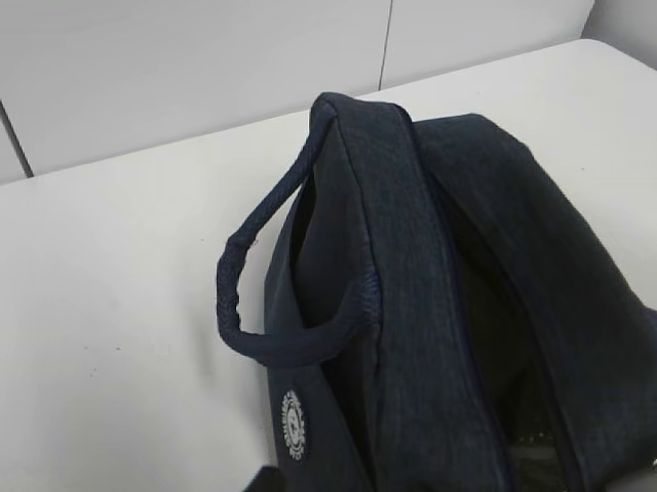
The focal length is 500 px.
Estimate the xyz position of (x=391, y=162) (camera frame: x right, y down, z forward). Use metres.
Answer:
(0.027, -0.029, 0.218)

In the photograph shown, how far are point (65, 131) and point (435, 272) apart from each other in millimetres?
450

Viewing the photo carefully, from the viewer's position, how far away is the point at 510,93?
0.644m

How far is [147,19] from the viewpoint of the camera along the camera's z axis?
468 mm

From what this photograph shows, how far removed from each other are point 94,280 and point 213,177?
0.514 feet

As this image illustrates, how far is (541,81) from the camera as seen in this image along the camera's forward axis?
0.665 meters

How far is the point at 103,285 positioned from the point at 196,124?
22.0 cm

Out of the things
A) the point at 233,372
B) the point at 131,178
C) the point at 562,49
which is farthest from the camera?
the point at 562,49

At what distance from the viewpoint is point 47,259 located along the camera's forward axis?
1.450 ft

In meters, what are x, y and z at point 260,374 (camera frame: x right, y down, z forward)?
(-0.050, 0.106, 0.369)

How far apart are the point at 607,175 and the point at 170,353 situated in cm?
46.1

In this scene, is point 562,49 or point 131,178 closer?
point 131,178

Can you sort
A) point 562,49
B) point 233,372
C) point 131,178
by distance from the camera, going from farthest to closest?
1. point 562,49
2. point 131,178
3. point 233,372

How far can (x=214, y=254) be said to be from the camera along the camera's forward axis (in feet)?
1.471

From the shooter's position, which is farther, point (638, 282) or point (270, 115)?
point (270, 115)

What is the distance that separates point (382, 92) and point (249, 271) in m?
0.324

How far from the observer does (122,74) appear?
492 millimetres

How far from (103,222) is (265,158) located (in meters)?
0.174

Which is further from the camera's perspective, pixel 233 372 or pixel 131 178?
pixel 131 178

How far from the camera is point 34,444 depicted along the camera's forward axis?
13.05 inches

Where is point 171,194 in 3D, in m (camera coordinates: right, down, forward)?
(-0.157, -0.035, 0.509)

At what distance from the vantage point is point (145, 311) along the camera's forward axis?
16.24 inches

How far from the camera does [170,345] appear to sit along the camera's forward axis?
39.3cm
